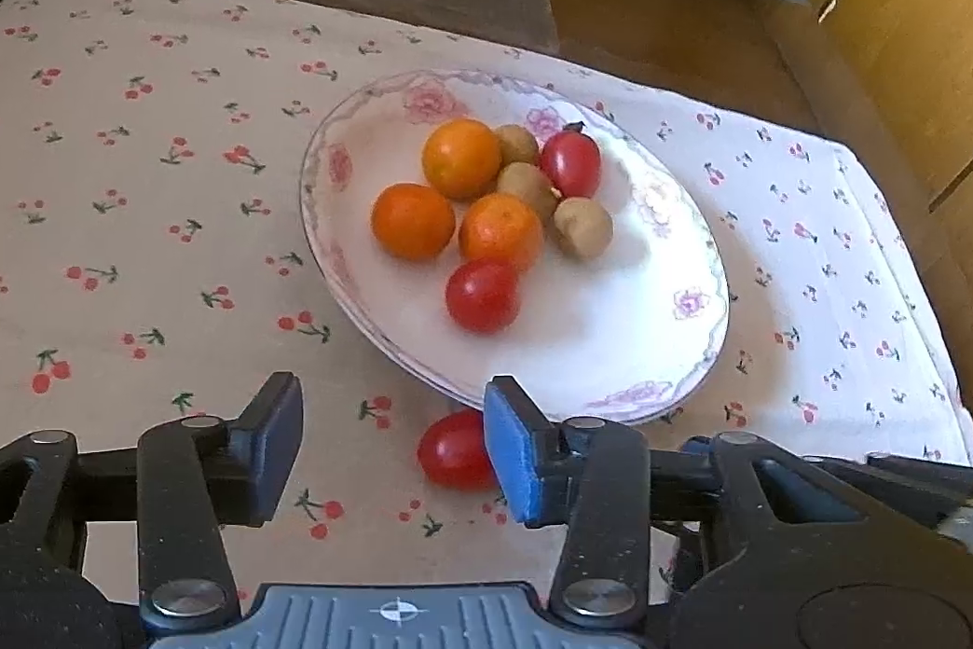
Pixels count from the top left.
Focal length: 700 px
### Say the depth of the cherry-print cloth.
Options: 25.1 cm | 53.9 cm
25.1 cm

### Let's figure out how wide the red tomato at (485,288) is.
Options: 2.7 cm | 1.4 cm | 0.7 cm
2.7 cm

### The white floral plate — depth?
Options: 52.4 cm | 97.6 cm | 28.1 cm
28.1 cm

